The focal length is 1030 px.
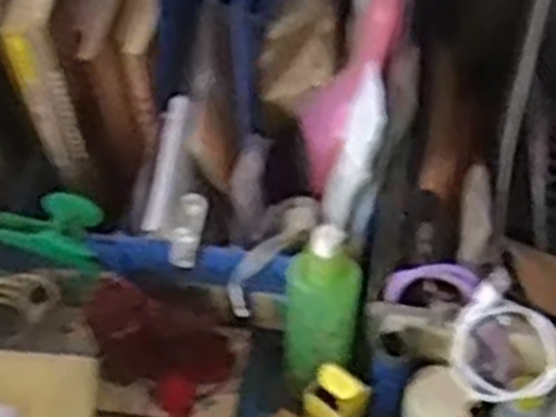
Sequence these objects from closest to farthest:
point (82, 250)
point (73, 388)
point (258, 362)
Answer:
point (73, 388)
point (82, 250)
point (258, 362)

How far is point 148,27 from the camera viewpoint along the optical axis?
2.213 feet

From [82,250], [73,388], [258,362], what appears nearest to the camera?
[73,388]

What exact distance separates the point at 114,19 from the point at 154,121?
0.074 m

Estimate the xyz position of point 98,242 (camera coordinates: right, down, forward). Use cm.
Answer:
(-11.8, 2.3, 68.2)

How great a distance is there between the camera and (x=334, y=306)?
2.077 ft

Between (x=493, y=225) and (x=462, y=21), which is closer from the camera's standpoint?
(x=493, y=225)

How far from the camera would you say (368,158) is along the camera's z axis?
645 mm

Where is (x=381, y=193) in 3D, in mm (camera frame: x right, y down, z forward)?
(71, -10, 704)

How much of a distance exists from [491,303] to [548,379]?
0.062 meters

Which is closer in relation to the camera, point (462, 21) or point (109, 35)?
point (109, 35)

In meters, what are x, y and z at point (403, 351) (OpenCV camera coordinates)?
(0.082, 0.093, 0.671)

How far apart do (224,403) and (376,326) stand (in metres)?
0.136

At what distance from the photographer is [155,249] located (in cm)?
68.6

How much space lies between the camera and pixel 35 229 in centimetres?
68.0

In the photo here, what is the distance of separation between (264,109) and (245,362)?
18.3cm

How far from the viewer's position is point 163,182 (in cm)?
67.9

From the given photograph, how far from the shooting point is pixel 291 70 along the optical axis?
754 millimetres

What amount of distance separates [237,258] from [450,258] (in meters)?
0.138

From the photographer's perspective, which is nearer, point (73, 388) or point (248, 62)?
point (73, 388)

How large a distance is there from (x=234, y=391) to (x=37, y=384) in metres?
0.186

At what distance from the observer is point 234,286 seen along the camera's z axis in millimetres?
670

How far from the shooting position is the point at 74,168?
72.6cm
